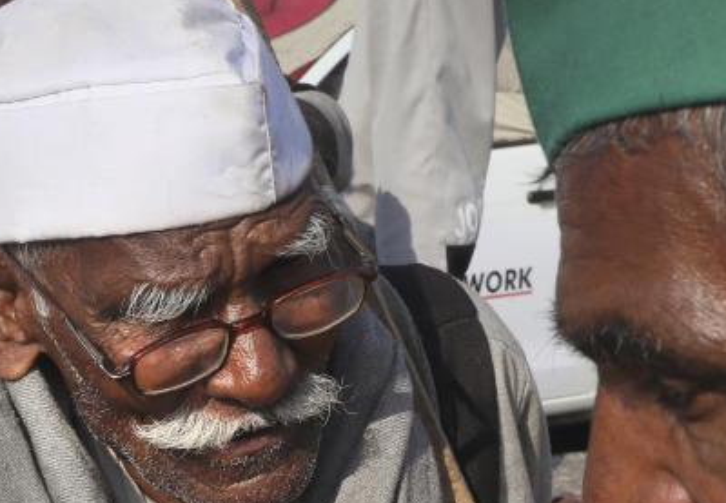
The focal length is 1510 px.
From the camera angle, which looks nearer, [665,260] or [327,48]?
[665,260]

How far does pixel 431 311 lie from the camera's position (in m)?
2.51

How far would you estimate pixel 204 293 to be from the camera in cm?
204

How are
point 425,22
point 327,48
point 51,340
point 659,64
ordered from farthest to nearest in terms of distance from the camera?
point 327,48 → point 425,22 → point 51,340 → point 659,64

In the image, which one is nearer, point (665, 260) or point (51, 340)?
point (665, 260)

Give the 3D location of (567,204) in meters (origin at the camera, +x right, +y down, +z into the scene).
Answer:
(0.18, -0.04, 1.30)

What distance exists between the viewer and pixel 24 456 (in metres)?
2.01

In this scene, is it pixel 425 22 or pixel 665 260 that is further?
pixel 425 22

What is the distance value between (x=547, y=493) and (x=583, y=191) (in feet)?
4.72

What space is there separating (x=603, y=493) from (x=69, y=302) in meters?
0.96

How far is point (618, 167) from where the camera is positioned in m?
1.23

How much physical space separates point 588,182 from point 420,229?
2.89 meters

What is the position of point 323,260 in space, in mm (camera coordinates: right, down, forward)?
(-56, 14, 2190)

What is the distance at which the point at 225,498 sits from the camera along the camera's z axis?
209 cm

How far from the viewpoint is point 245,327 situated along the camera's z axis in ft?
6.84

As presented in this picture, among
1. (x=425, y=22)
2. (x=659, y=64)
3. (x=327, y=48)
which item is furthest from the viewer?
(x=327, y=48)

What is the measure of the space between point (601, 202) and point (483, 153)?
3.09 metres

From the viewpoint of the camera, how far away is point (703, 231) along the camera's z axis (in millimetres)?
1166

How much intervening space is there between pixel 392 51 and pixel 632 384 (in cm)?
300

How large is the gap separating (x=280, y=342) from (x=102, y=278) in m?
0.26

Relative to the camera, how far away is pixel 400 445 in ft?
7.32

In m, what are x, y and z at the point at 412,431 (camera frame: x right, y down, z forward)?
(0.08, 0.27, 2.28)

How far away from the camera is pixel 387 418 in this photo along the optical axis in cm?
225
